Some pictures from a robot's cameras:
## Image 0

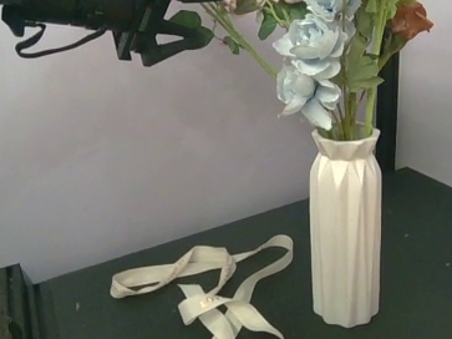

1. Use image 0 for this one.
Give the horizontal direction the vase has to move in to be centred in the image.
left
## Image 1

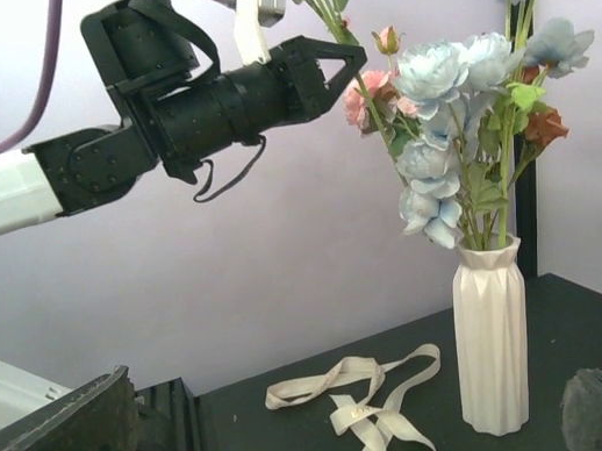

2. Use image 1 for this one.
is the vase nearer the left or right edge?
right
